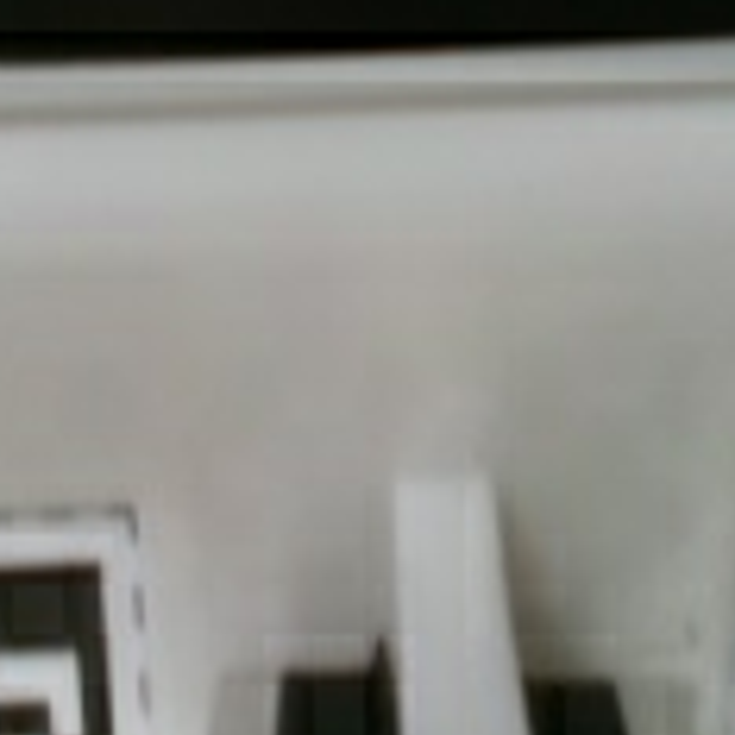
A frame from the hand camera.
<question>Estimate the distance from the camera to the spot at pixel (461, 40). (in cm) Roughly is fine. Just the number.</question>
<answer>13</answer>
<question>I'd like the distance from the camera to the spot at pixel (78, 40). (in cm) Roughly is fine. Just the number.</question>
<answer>13</answer>
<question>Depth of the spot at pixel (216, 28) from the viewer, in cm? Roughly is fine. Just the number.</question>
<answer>13</answer>
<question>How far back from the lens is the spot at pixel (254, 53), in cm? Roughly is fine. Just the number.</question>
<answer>13</answer>
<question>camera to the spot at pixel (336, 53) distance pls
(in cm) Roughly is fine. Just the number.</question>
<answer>13</answer>
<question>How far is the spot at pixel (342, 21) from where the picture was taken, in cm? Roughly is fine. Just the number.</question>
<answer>13</answer>
